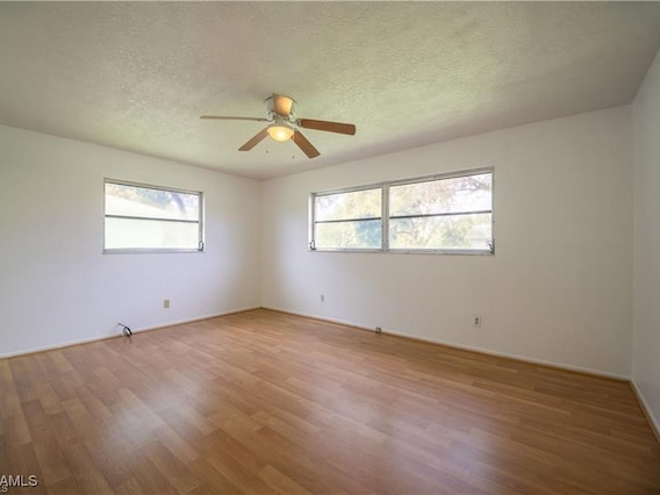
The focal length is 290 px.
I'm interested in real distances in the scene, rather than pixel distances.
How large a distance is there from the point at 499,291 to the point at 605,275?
0.89 meters

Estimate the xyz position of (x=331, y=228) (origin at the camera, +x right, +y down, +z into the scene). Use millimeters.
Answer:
(29, -318, 4860)

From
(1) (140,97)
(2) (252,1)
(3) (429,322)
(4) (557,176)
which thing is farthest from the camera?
(3) (429,322)

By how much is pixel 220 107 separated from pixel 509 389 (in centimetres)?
355

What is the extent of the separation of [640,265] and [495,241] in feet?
3.71

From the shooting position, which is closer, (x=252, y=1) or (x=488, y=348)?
(x=252, y=1)

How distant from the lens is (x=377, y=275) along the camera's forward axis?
13.8 ft

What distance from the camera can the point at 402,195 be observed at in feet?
13.2

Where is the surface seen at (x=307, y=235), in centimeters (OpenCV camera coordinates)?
(-39, -21, 508)

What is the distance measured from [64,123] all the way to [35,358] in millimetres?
2507

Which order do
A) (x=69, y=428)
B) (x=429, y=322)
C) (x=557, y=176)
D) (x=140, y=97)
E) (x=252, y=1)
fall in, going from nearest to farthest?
(x=252, y=1), (x=69, y=428), (x=140, y=97), (x=557, y=176), (x=429, y=322)

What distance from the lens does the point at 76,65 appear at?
2.07m

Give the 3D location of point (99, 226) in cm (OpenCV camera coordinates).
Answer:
(-297, -28, 377)

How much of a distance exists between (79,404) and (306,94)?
300 cm

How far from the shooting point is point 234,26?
1.71 metres

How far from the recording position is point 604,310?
2.73 m

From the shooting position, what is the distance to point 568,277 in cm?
289

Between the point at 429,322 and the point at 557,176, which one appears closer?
the point at 557,176

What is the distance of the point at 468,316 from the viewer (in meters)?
3.44

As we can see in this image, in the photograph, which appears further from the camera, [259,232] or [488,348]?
[259,232]

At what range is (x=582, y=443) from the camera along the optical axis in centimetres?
181

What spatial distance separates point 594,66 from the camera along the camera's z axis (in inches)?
82.3

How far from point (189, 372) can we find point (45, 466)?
4.03ft
